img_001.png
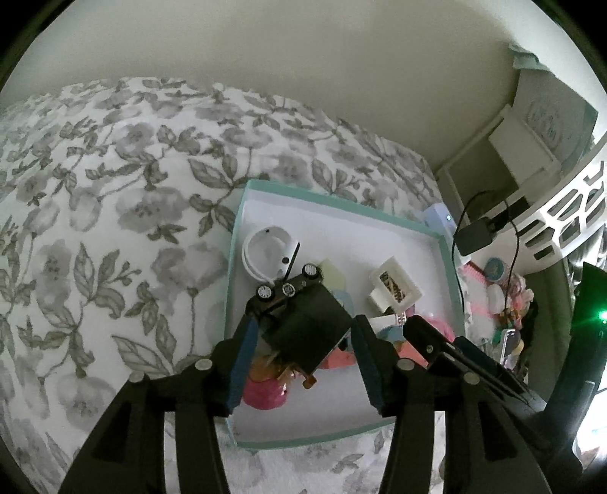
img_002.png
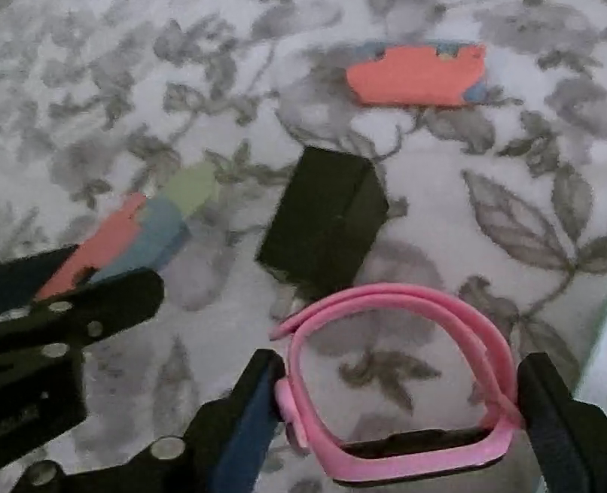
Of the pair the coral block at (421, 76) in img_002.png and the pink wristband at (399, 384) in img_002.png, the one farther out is the coral block.
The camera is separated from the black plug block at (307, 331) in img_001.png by 14.4 cm.
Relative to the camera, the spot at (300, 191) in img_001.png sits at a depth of 23.5 cm.
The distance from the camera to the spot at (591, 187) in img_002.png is 17.5 cm.
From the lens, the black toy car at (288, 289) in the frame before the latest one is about 17.8 cm away.
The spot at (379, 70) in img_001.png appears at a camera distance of 32.3 cm.
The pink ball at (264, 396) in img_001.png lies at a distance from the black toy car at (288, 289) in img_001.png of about 8.2 cm.
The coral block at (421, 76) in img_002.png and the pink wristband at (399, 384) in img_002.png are 14.5 cm apart.
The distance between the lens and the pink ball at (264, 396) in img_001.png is 13.8 cm.
